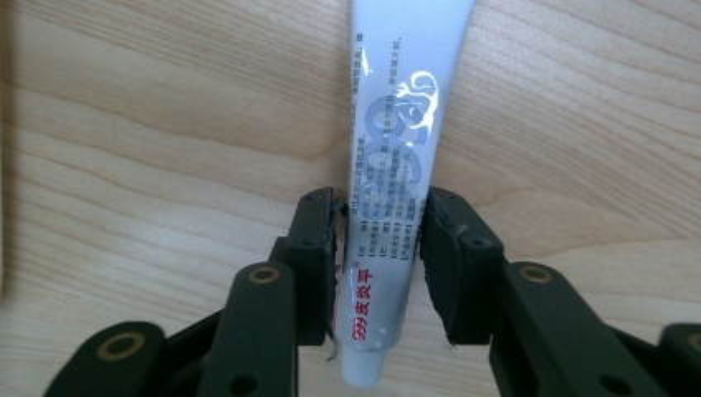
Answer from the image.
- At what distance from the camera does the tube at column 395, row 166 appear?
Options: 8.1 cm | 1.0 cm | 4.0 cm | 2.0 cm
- 8.1 cm
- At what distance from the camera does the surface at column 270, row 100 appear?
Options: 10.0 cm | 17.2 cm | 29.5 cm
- 10.0 cm
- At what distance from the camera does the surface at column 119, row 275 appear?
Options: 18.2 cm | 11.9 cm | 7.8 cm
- 11.9 cm
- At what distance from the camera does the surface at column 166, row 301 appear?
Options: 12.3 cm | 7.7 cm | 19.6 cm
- 12.3 cm
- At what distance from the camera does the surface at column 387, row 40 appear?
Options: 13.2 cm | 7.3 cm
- 7.3 cm
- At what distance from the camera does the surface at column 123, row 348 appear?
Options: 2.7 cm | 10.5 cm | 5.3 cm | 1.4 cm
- 5.3 cm
